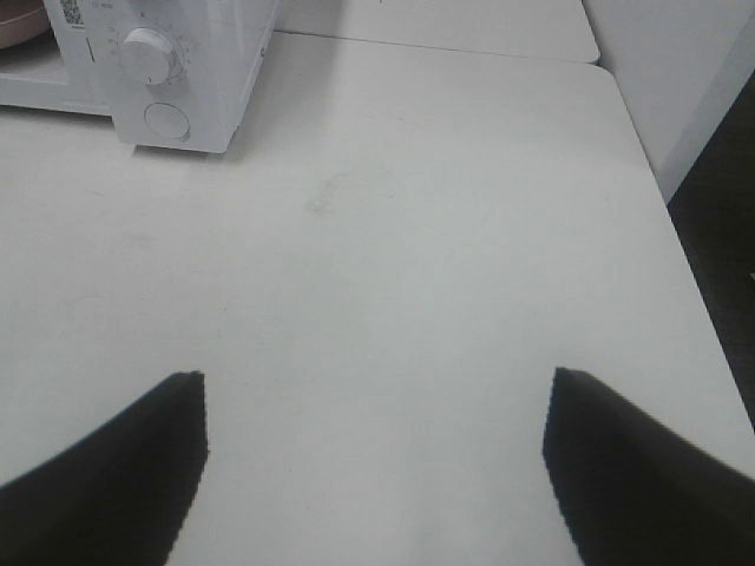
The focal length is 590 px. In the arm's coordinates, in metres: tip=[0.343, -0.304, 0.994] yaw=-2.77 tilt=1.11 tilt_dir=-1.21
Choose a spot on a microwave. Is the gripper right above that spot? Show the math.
Microwave: at (189, 59)
Where the gripper would land: below the image
Error right in the image ≈ -0.128 m
Error up in the image ≈ 0.345 m
Image right, in the arm's axes = (cos(yaw), sin(yaw)) = (cos(-2.77), sin(-2.77)) = (-0.932, -0.363)
Image up, in the arm's axes = (-sin(yaw), cos(yaw)) = (0.363, -0.932)
Move = error right × image right + error up × image up = -0.128 × (-0.932, -0.363) + 0.345 × (0.363, -0.932) = (0.245, -0.275) m
Goal = tip + move = (0.343, -0.304) + (0.245, -0.275) = (0.588, -0.579) m
Distance to move = √(0.245² + (-0.275)²) = 0.368 m
Lined up (within 0.02 m)? 0.368 ≥ 0.02, so no
